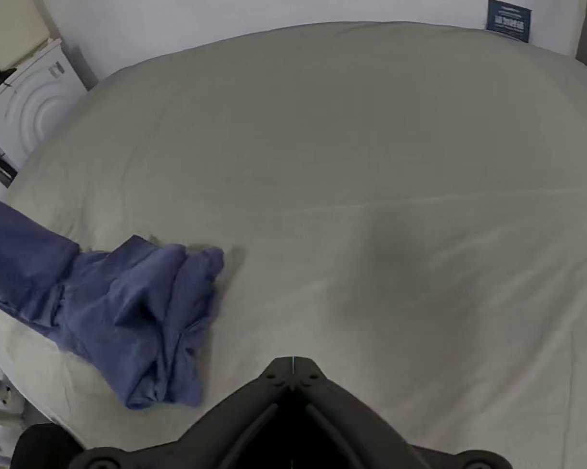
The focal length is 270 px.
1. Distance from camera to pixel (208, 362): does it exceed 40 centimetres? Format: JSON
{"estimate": false}
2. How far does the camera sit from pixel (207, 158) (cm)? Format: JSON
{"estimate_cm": 37.9}
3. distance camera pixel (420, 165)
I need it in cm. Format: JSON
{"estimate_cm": 29.7}
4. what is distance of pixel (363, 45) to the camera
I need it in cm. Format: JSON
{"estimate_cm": 54.9}
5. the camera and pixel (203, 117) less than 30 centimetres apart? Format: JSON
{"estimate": false}
